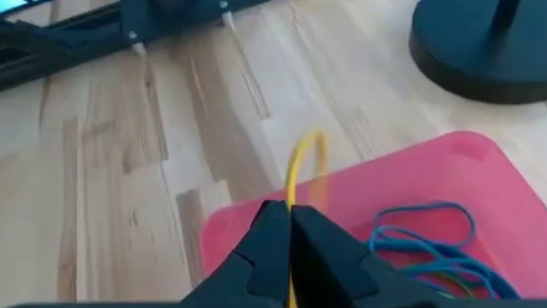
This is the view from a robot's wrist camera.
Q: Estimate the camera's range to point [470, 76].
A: Around 33.7 centimeters.
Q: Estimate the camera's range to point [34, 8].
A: Around 54.7 centimeters.
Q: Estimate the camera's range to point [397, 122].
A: Around 34.4 centimeters.
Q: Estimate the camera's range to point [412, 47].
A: Around 38.2 centimeters.
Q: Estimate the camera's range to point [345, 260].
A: Around 7.2 centimeters.
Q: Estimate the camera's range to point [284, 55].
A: Around 41.3 centimeters.
